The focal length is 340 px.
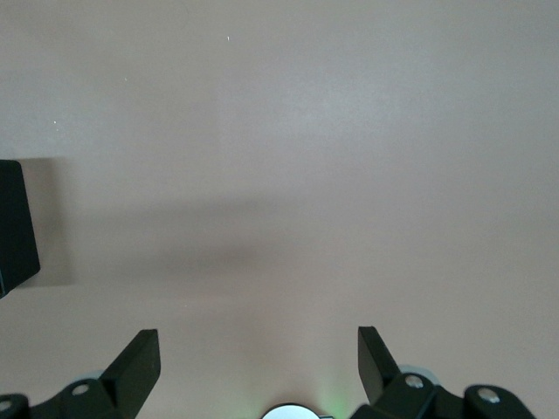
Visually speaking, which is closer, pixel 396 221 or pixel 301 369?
pixel 396 221

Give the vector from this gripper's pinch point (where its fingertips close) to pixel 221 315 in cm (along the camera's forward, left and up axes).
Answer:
(52.8, 11.3, -15.5)

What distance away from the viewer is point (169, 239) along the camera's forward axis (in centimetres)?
66.2

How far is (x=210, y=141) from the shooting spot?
62.4 cm

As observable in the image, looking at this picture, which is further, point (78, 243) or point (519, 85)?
point (78, 243)

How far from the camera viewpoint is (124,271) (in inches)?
26.59

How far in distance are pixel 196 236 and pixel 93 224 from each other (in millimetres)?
203

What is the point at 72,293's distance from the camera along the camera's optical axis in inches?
26.96

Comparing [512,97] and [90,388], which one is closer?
[90,388]

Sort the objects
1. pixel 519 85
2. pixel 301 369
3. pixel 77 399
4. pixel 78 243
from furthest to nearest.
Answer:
pixel 301 369, pixel 78 243, pixel 519 85, pixel 77 399

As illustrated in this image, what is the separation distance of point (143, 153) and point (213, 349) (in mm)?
423

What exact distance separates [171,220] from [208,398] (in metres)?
0.401

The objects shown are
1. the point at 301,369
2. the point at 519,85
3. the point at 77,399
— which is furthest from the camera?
the point at 301,369

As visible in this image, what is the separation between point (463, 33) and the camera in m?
0.583

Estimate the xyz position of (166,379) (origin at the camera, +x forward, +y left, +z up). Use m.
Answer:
(0.722, 0.248, -0.363)

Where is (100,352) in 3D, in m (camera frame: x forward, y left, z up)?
(0.709, 0.385, -0.300)

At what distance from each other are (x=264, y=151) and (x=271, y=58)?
0.162 meters

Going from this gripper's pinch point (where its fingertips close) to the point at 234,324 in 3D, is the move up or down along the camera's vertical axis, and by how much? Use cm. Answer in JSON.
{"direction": "down", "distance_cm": 17.4}

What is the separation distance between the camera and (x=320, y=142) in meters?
0.623

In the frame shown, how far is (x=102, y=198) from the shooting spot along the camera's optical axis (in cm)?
64.7

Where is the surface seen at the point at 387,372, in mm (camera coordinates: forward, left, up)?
(114, -36, -55)

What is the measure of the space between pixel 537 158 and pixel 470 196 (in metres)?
0.138

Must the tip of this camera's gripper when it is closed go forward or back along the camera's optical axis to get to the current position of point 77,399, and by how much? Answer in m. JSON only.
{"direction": "back", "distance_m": 0.065}

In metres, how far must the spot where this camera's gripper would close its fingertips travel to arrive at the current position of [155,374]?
0.049

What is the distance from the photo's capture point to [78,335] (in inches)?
27.66

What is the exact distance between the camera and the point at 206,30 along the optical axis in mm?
587

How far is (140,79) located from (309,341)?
0.604 m
